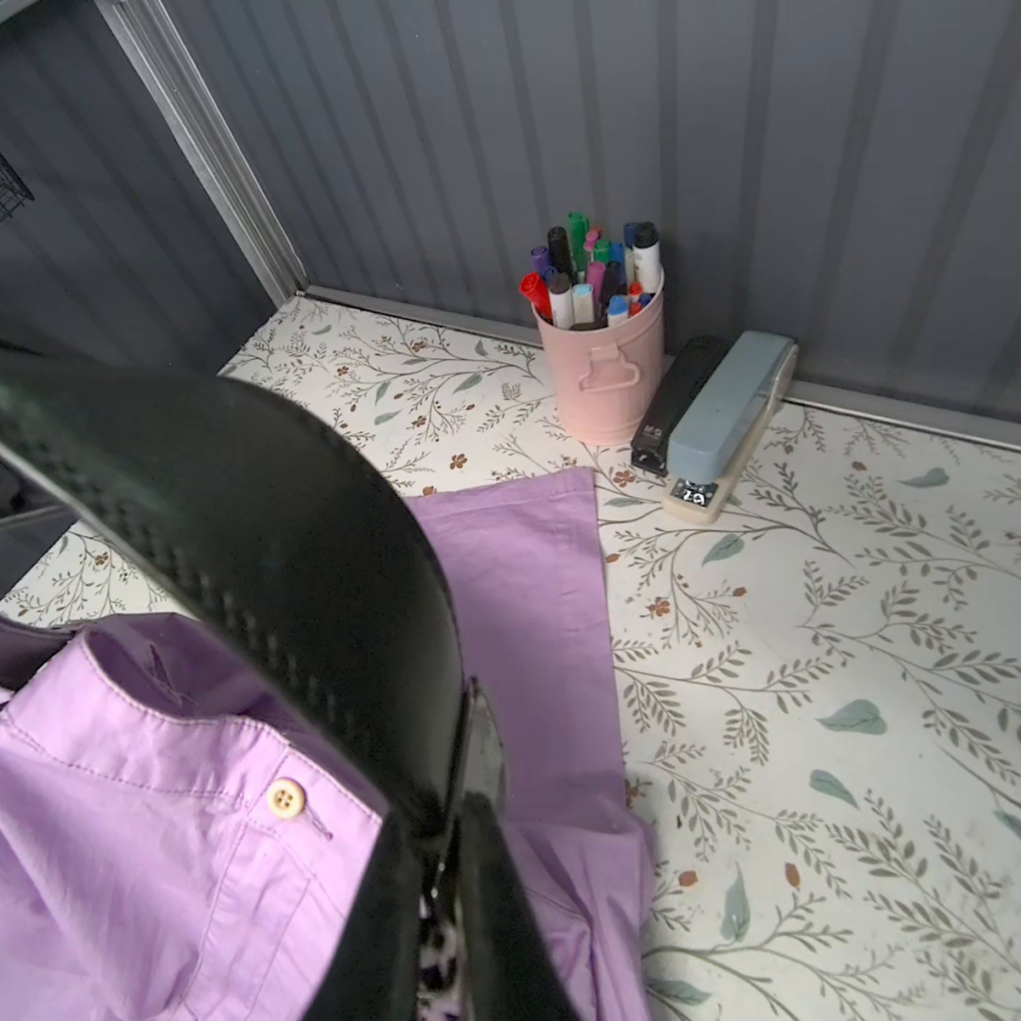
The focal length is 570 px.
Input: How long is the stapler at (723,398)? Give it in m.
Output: approximately 0.14 m
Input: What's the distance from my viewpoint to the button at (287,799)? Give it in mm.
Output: approximately 234 mm
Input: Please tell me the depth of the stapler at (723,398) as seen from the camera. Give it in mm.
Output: approximately 393 mm
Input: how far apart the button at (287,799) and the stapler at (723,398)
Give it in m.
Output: approximately 0.35 m
